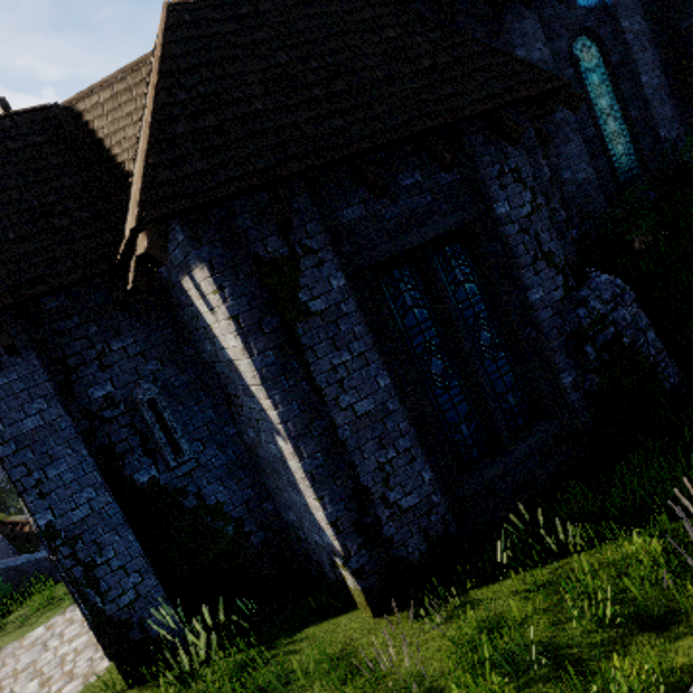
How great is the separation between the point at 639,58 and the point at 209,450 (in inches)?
558

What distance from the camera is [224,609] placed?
1088cm

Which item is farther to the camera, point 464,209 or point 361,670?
point 464,209

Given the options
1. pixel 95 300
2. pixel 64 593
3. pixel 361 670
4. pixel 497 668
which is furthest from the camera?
pixel 64 593

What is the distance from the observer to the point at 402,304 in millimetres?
9062

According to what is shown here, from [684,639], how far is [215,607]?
7.46m

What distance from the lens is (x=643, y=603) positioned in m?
6.33

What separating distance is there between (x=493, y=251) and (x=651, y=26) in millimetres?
11084

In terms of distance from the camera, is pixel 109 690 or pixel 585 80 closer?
pixel 109 690

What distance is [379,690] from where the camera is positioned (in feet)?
24.1

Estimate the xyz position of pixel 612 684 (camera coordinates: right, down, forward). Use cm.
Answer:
(244, 307, 544)

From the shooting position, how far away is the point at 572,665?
624 cm

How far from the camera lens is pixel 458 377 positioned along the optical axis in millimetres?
9374

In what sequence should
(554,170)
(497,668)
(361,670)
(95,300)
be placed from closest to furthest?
(497,668)
(361,670)
(95,300)
(554,170)

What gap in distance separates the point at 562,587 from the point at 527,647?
37.4 inches

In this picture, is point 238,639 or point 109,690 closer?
point 238,639

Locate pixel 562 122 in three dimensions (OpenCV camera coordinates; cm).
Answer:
(516, -534, 1382)

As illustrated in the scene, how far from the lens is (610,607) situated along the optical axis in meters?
6.37

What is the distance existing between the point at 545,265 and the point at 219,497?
21.8ft

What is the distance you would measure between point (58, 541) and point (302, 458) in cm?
407

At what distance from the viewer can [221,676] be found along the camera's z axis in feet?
29.2

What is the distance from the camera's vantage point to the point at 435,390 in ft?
30.2

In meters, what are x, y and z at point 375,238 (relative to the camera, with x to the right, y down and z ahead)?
(0.46, -1.56, 8.81)
